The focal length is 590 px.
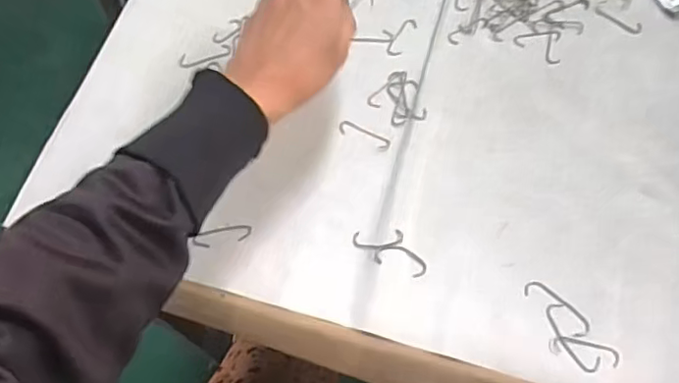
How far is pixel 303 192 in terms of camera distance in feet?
1.43

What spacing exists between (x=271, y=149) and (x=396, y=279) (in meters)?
0.14

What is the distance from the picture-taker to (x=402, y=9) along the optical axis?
498 millimetres

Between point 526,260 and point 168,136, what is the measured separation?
25.9 cm

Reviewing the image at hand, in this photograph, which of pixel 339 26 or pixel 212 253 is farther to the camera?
pixel 212 253

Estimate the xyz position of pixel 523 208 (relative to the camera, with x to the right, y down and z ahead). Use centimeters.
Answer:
(13.5, 1.3, 43.3)

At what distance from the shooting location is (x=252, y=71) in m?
0.35

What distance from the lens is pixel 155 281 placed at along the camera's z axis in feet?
1.01

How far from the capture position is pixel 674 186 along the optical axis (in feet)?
1.47

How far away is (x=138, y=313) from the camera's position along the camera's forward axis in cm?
30.4

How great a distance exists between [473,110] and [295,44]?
17.1 centimetres

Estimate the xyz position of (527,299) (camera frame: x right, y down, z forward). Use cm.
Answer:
(13.1, 7.5, 41.0)

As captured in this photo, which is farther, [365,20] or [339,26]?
[365,20]

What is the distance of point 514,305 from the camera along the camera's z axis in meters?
0.41

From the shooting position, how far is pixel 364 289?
40.7cm

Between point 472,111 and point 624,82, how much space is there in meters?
0.13

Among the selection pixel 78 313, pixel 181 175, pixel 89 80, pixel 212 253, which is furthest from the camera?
pixel 89 80

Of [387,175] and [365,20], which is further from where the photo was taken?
[365,20]

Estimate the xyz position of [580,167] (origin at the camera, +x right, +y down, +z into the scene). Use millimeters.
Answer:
(184, -18, 448)

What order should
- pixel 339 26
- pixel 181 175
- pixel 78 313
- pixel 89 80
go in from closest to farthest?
pixel 78 313, pixel 181 175, pixel 339 26, pixel 89 80

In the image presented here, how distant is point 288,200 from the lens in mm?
432

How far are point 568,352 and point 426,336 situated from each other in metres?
0.10

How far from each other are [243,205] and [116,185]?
0.14 metres
